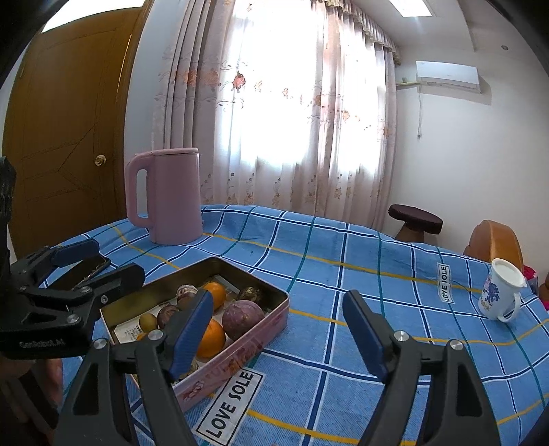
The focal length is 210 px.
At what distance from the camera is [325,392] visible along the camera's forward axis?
16.4 cm

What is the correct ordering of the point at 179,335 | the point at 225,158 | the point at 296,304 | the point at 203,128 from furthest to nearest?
1. the point at 225,158
2. the point at 203,128
3. the point at 296,304
4. the point at 179,335

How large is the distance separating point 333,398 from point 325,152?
5.120 ft

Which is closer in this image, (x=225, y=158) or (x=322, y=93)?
(x=225, y=158)

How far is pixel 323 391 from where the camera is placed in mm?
165

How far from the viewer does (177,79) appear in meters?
0.722

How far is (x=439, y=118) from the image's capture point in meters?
1.557

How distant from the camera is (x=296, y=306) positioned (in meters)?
0.291

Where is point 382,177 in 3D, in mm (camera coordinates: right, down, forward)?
(1164, -645, 2061)

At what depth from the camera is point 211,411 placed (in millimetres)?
135

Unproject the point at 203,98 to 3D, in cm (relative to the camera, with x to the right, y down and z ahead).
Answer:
(-37.4, -70.3, 86.4)

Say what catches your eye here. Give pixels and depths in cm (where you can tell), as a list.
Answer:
- white flowered mug (501,295)
- oranges (210,338): 18.9 cm
- tin (271,319): 21.6 cm

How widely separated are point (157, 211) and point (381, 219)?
2391mm

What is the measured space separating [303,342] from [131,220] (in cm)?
40.9

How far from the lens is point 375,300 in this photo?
30.8 centimetres

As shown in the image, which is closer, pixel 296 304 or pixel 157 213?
pixel 296 304

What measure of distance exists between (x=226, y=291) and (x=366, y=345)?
0.258 metres

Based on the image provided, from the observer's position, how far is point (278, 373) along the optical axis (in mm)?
188
